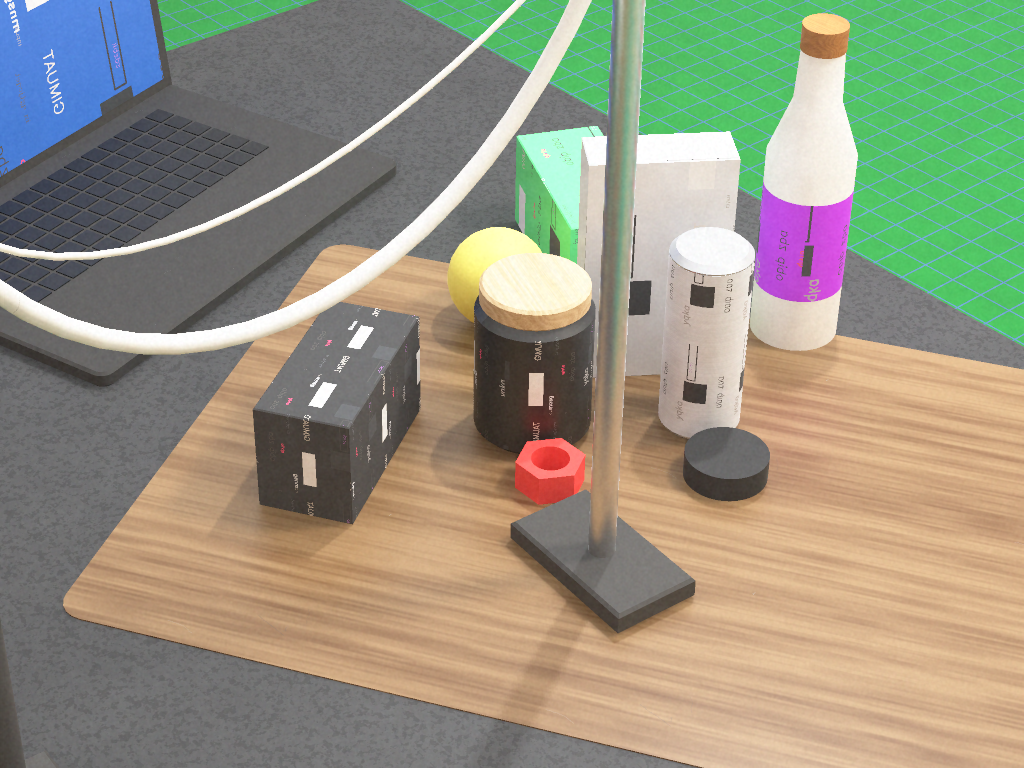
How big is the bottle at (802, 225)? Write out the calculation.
True span ~ 23.6 cm
Edge pixels: (788, 349), (828, 14)
Apparent span = sqrt((828 - 788)**2 + (349 - 14)**2) = 337 px
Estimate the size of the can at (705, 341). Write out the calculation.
True span ~ 13.2 cm
Edge pixels: (699, 431), (713, 227)
Apparent span = sqrt((713 - 699)**2 + (431 - 227)**2) = 204 px
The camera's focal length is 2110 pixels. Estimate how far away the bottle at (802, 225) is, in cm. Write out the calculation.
Distance from the camera = focal length * true span / apparent span = 2110 * 23.6 / 337 = 147.8 cm
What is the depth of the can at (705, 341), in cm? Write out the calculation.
Distance from the camera = focal length * true span / apparent span = 2110 * 13.2 / 204 = 136.5 cm
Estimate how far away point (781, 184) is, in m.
1.376
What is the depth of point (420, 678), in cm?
117.6
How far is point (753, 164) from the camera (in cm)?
326.1
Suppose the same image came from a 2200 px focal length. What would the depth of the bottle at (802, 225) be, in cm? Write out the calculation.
Distance from the camera = focal length * true span / apparent span = 2200 * 23.6 / 337 = 154.1 cm
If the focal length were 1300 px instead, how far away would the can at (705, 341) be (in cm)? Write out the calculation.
Distance from the camera = focal length * true span / apparent span = 1300 * 13.2 / 204 = 84.1 cm
